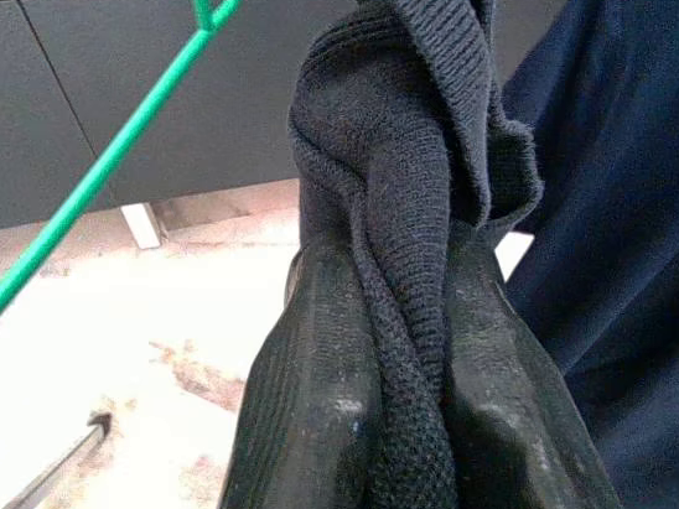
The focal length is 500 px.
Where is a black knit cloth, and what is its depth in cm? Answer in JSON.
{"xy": [405, 145], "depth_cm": 7.4}
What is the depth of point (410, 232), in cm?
6.6
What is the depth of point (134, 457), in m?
0.688
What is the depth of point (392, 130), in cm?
7.6
